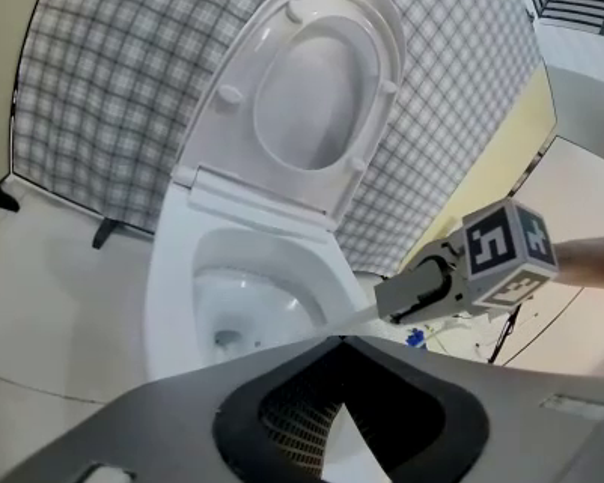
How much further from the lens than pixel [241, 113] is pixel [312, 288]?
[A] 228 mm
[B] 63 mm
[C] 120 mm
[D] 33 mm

C

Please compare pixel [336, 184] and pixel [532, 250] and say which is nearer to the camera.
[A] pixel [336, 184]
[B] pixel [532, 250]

B

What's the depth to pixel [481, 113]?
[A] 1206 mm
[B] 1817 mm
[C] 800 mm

C

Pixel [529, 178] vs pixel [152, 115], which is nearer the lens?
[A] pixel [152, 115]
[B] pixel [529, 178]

A

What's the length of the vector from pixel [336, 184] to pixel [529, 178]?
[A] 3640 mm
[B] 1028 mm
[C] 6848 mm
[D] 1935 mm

D

